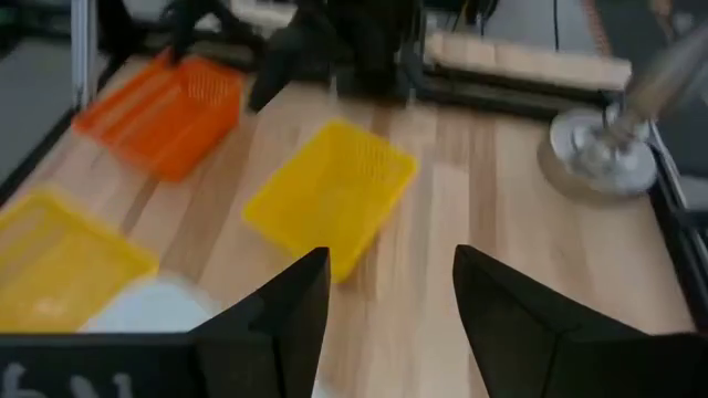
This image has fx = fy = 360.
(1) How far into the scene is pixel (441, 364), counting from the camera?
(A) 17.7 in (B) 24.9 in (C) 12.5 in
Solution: C
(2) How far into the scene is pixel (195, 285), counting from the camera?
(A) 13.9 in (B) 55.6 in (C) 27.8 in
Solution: A
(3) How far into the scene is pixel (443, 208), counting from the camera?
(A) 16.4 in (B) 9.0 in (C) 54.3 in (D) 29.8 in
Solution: A
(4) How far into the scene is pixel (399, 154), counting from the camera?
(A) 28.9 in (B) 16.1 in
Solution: B
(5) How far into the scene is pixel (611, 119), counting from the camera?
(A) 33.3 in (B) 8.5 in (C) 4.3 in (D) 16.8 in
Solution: D
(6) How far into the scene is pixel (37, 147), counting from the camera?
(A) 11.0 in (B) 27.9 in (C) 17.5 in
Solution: C
